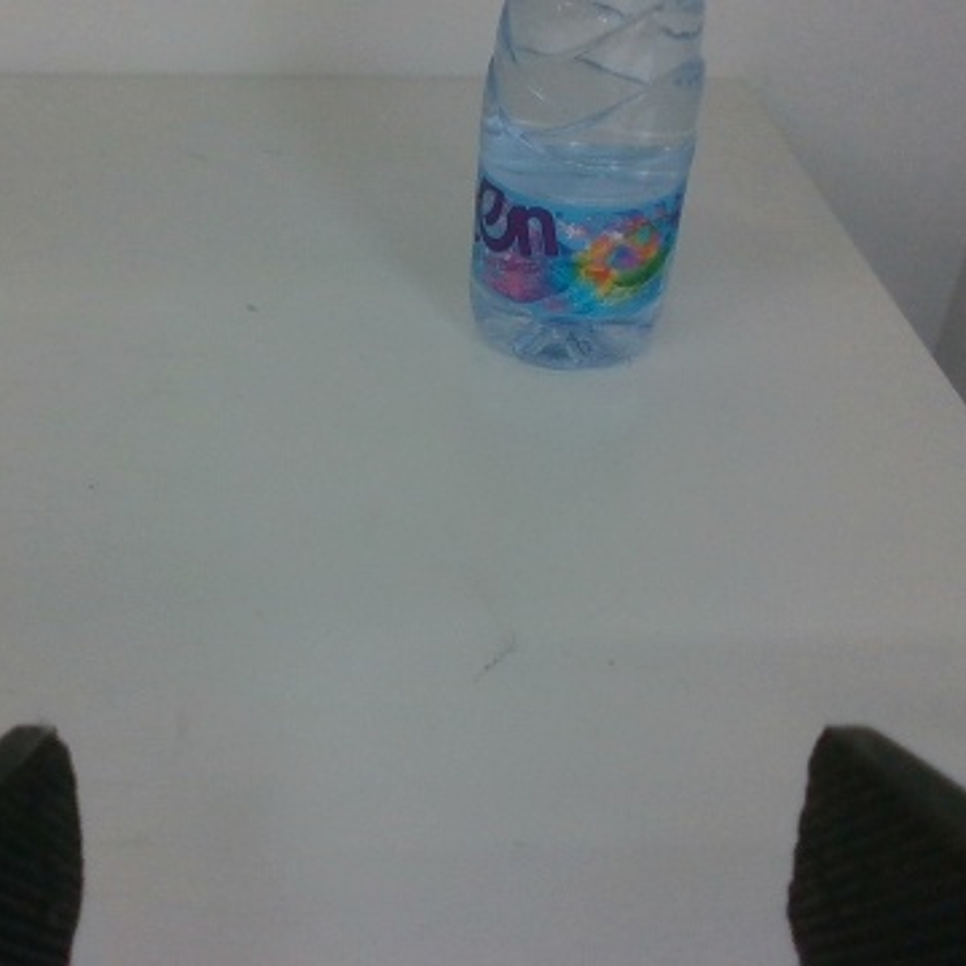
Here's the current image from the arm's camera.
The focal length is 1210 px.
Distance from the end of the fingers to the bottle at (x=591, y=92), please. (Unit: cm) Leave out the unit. 27
